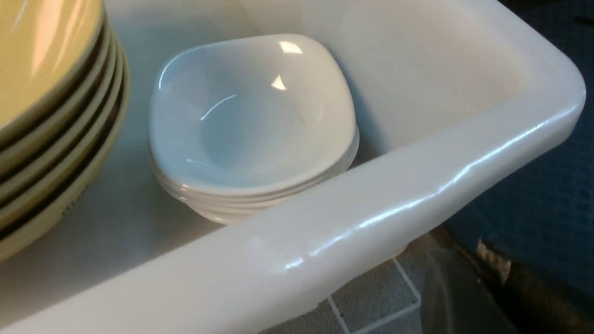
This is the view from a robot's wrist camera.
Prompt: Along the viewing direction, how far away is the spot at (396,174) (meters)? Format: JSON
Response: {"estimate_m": 0.164}

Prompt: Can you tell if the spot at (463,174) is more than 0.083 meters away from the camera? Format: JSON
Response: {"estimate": true}

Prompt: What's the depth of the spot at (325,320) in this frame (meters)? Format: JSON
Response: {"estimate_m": 0.289}

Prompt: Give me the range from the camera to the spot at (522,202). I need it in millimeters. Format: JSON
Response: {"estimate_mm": 321}

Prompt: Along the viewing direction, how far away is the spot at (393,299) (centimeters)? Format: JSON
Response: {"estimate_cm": 29.6}

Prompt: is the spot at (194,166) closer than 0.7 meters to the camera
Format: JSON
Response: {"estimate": true}

